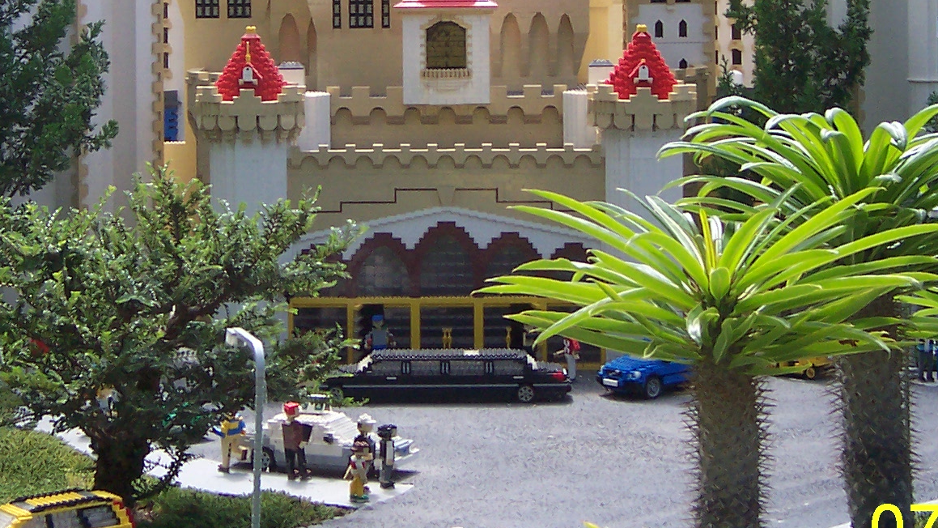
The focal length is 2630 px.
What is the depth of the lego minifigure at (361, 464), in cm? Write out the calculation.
Opposite edges: (366, 415), (351, 503)
Real size ≈ 11.9 cm
Apparent size = √((366 - 351)² + (503 - 415)²) = 89 px
Distance from the camera = focal length × real size / apparent size = 2630 × 11.9 / 89 = 351.7 cm
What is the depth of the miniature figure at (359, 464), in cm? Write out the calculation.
Opposite edges: (366, 416), (352, 503)
Real size ≈ 11.8 cm
Apparent size = √((366 - 352)² + (503 - 416)²) = 88 px
Distance from the camera = focal length × real size / apparent size = 2630 × 11.8 / 88 = 352.7 cm
